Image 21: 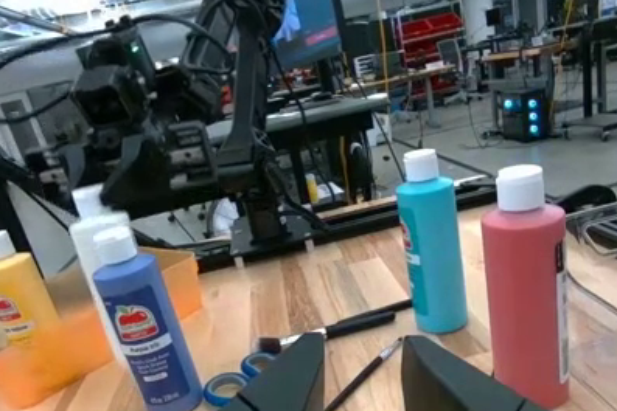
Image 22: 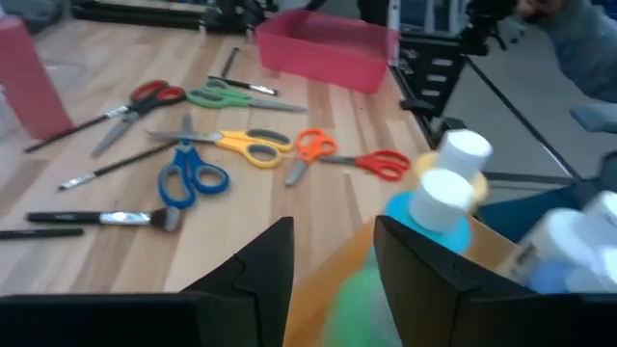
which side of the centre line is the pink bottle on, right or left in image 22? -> left
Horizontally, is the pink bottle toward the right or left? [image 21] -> right
